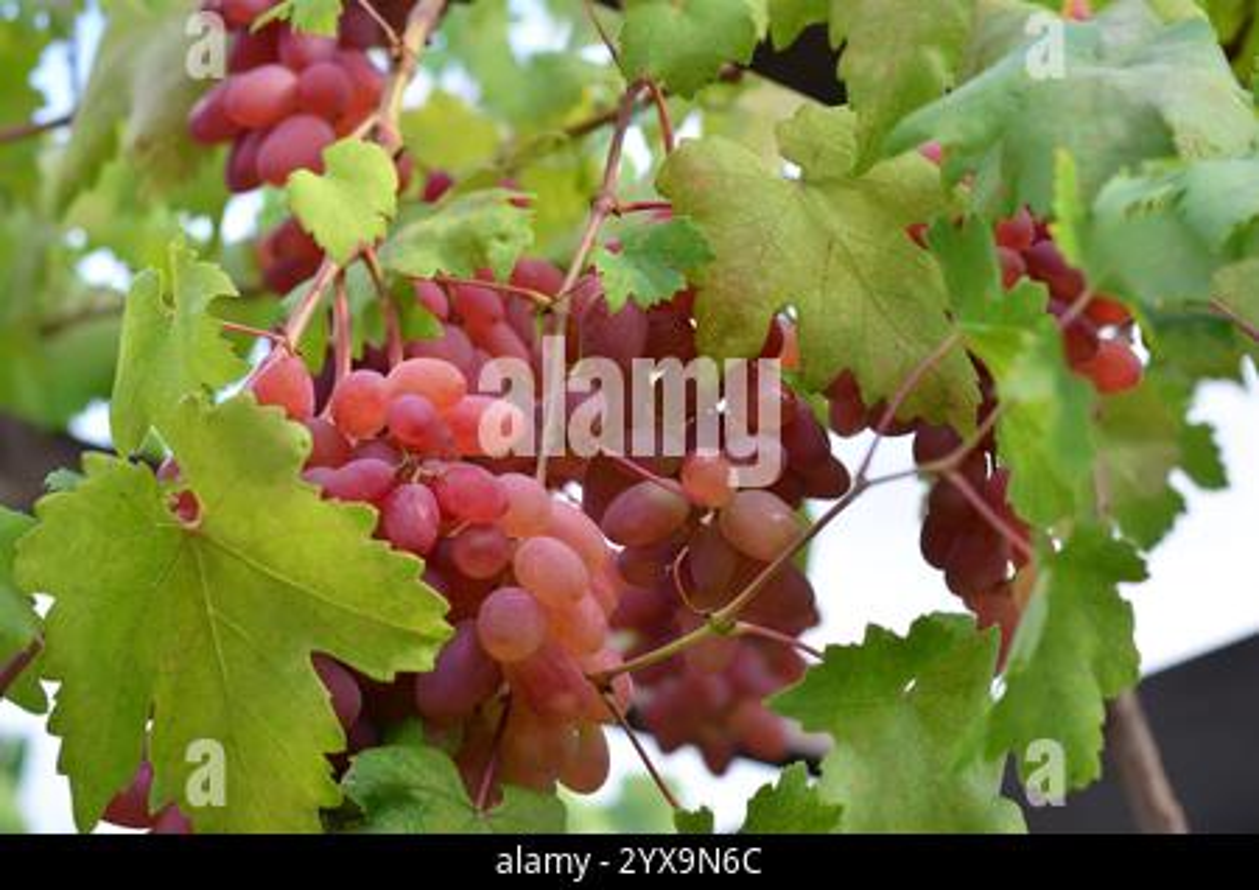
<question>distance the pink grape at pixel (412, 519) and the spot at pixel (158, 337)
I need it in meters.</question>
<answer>0.085 meters</answer>
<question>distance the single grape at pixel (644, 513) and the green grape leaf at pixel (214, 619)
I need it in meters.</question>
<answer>0.136 meters</answer>
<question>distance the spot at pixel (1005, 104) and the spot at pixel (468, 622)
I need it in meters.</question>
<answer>0.184 meters</answer>
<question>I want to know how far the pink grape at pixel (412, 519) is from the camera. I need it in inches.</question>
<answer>32.6 inches</answer>
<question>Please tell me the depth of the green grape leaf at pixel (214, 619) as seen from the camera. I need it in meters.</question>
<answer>0.802 meters</answer>
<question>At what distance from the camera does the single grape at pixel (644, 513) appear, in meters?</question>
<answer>0.887 meters</answer>
